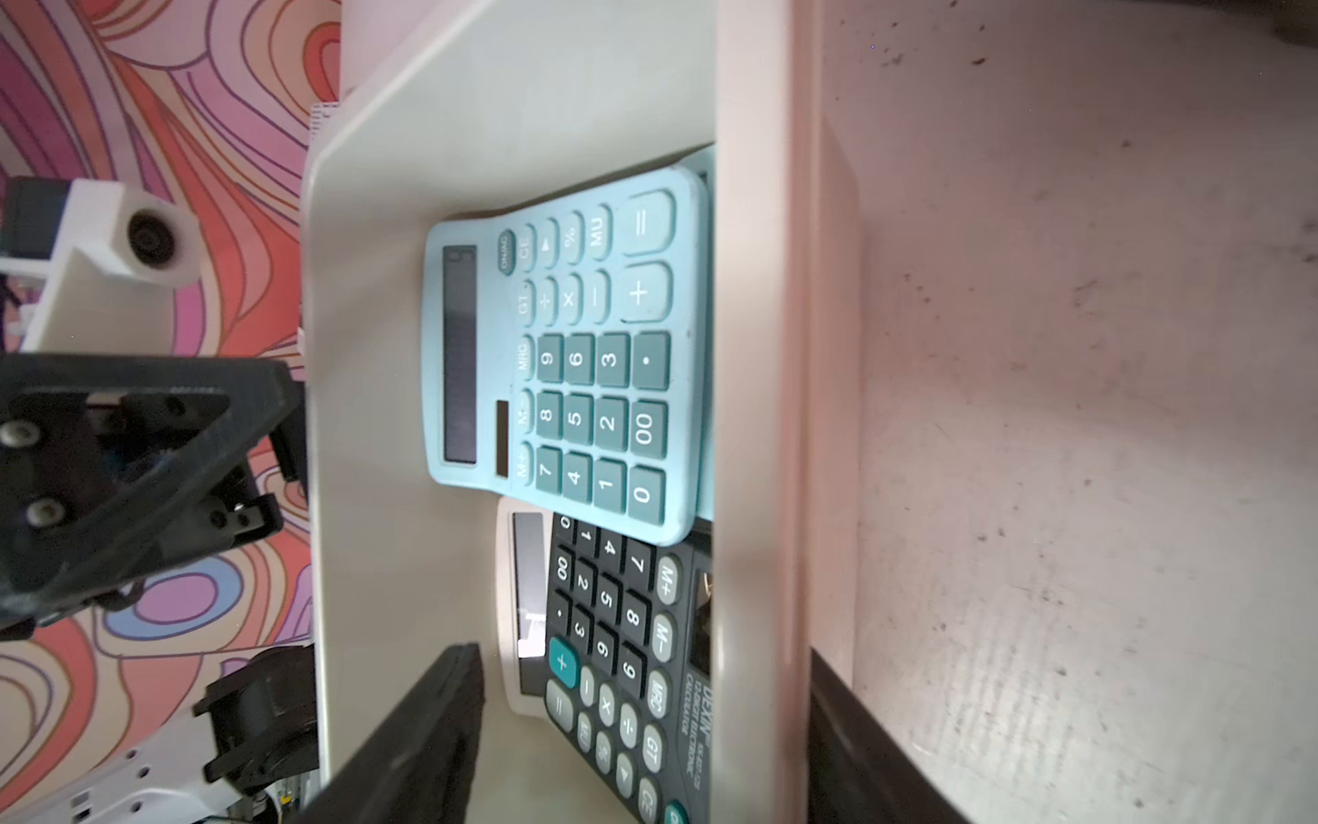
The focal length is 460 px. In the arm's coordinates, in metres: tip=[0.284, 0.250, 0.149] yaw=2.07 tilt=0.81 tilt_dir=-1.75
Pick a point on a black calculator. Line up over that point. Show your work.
Black calculator: pixel (629, 693)
Spot straight below the gripper: (840, 538)
Offset right in the picture ≈ -0.056 m
Offset up in the picture ≈ -0.051 m
Picture right, in the arm's axes = (cos(yaw), sin(yaw)) = (cos(2.07), sin(2.07)) = (-0.479, 0.878)
Picture up, in the arm's axes = (-sin(yaw), cos(yaw)) = (-0.878, -0.479)
Move = offset right * picture right + offset up * picture up = -0.056 * (-0.479, 0.878) + (-0.051) * (-0.878, -0.479) = (0.072, -0.025) m
Target = tip + move = (0.284, 0.250) + (0.072, -0.025) = (0.356, 0.225) m
Length of the move = sqrt(0.072^2 + (-0.025)^2) = 0.076 m
Already lined up (within 0.02 m)? 0.076 >= 0.02, so no
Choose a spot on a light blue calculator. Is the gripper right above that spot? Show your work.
Light blue calculator: pixel (565, 299)
Spot straight below the gripper: (840, 538)
Offset right in the picture ≈ -0.065 m
Offset up in the picture ≈ 0.089 m
Picture right, in the arm's axes = (cos(yaw), sin(yaw)) = (cos(2.07), sin(2.07)) = (-0.479, 0.878)
Picture up, in the arm's axes = (-sin(yaw), cos(yaw)) = (-0.878, -0.479)
Move = offset right * picture right + offset up * picture up = -0.065 * (-0.479, 0.878) + 0.089 * (-0.878, -0.479) = (-0.047, -0.100) m
Target = tip + move = (0.284, 0.250) + (-0.047, -0.100) = (0.237, 0.150) m
Length of the move = sqrt((-0.047)^2 + (-0.100)^2) = 0.110 m
Lined up (within 0.02 m)? 0.110 >= 0.02, so no
